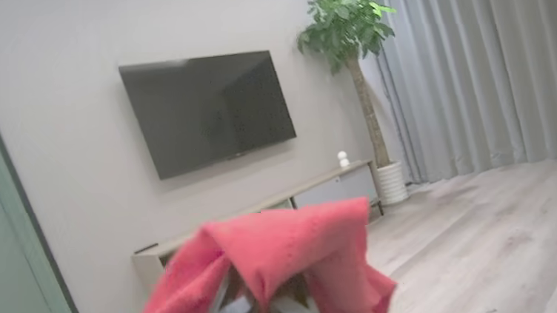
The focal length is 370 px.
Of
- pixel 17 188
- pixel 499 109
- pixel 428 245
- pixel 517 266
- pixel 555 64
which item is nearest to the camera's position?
pixel 517 266

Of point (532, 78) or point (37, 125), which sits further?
point (532, 78)

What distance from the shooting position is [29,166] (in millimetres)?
1881

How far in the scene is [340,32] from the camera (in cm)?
321.0

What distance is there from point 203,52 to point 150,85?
545 millimetres

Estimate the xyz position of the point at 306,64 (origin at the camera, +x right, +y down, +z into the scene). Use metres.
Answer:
(0.230, -0.771, 3.323)

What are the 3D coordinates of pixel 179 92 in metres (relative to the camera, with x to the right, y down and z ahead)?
(-0.635, -0.400, 2.421)

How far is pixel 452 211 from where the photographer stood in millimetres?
2523

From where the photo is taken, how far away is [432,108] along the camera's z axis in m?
3.695

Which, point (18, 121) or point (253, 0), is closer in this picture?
point (18, 121)

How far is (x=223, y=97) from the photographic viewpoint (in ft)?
8.597

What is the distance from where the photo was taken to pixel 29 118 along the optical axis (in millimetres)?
1939

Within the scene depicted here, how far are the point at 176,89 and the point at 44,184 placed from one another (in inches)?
38.21

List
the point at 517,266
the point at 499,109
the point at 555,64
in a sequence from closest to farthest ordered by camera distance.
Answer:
1. the point at 517,266
2. the point at 555,64
3. the point at 499,109

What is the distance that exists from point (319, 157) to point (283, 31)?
106.9 cm

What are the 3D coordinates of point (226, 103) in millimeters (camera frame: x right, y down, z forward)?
(-365, -360, 2625)

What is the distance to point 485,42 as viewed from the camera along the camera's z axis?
3.293 m

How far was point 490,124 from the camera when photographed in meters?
3.377

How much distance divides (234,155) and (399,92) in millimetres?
2095

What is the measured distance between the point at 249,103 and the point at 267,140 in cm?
28.8

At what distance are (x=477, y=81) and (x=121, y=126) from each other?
9.679 feet

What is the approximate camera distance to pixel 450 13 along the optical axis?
3.457 meters

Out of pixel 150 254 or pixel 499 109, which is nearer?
pixel 150 254
